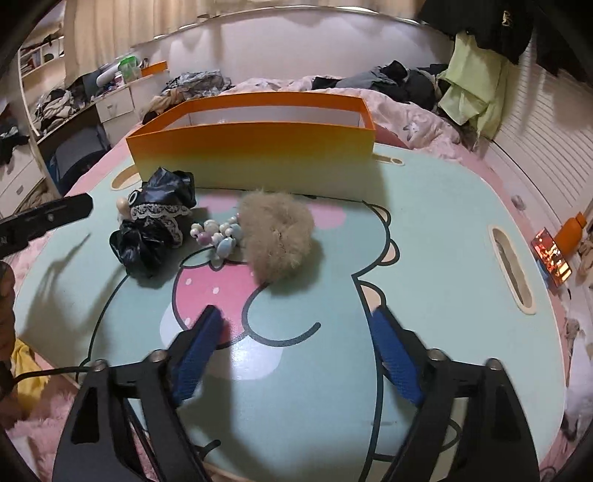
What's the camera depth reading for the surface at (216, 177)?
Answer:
~19.3 centimetres
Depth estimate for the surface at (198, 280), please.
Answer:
~13.8 centimetres
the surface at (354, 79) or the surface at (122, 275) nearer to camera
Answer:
the surface at (122, 275)
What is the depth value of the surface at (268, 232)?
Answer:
~12.3 centimetres
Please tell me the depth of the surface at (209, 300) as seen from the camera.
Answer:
~12.8 centimetres
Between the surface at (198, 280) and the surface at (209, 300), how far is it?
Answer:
~1.8 centimetres
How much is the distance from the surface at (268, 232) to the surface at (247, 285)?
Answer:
~3.6 centimetres
